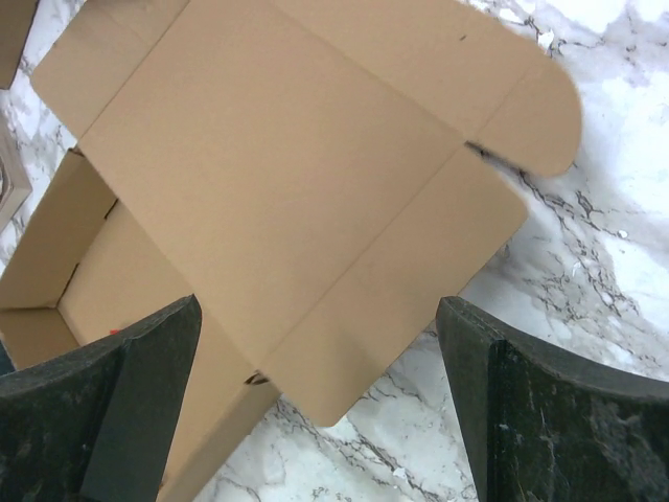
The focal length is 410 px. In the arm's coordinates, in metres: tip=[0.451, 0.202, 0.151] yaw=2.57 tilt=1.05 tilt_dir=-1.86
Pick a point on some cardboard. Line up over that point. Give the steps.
Cardboard: at (291, 157)
Going straight down, the gripper lands at: (376, 301)
Gap right in the picture ≈ -0.049 m
Gap up in the picture ≈ 0.082 m
Picture right, in the arm's axes = (cos(yaw), sin(yaw)) = (cos(2.57), sin(2.57)) = (-0.841, 0.541)
Picture up, in the arm's axes = (-sin(yaw), cos(yaw)) = (-0.541, -0.841)
Move = gap right × picture right + gap up × picture up = -0.049 × (-0.841, 0.541) + 0.082 × (-0.541, -0.841) = (-0.003, -0.095) m
New position = tip + move = (0.451, 0.202) + (-0.003, -0.095) = (0.448, 0.107) m
Length of the move = √((-0.003)² + (-0.095)²) = 0.095 m
Lined up already (within 0.02 m)? 0.095 ≥ 0.02, so no
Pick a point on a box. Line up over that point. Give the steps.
Box: at (87, 274)
Going straight down, the gripper lands at: (376, 301)
Gap right in the picture ≈ -0.328 m
Gap up in the picture ≈ 0.027 m
Picture right, in the arm's axes = (cos(yaw), sin(yaw)) = (cos(2.57), sin(2.57)) = (-0.841, 0.541)
Picture up, in the arm's axes = (-sin(yaw), cos(yaw)) = (-0.541, -0.841)
Move = gap right × picture right + gap up × picture up = -0.328 × (-0.841, 0.541) + 0.027 × (-0.541, -0.841) = (0.261, -0.200) m
New position = tip + move = (0.451, 0.202) + (0.261, -0.200) = (0.712, 0.002) m
Length of the move = √(0.261² + (-0.200)²) = 0.329 m
Lined up already (within 0.02 m)? 0.329 ≥ 0.02, so no
